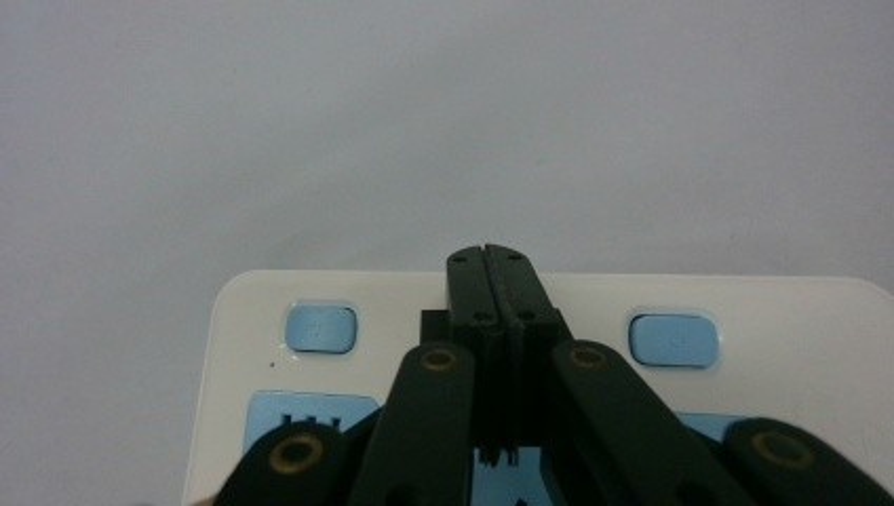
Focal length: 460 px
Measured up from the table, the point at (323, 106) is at 0 cm.
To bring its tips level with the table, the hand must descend 3 cm.
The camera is 14 cm above the table.
